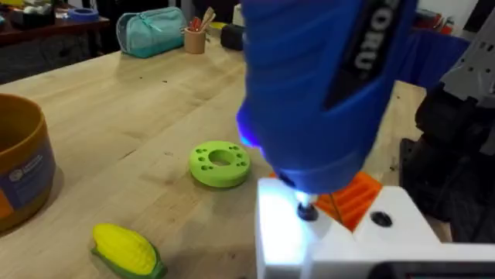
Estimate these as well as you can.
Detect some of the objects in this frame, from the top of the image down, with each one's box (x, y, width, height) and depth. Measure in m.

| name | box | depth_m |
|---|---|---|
| blue electric screwdriver | [237, 0, 180, 197] | 0.061 |
| teal pencil case | [116, 7, 70, 51] | 0.703 |
| blue tape roll | [67, 9, 32, 13] | 1.607 |
| wooden cup | [184, 28, 22, 26] | 0.778 |
| brown plastic tub | [0, 94, 56, 138] | 0.274 |
| green round disc | [189, 141, 62, 47] | 0.390 |
| yellow toy corn | [92, 223, 74, 56] | 0.260 |

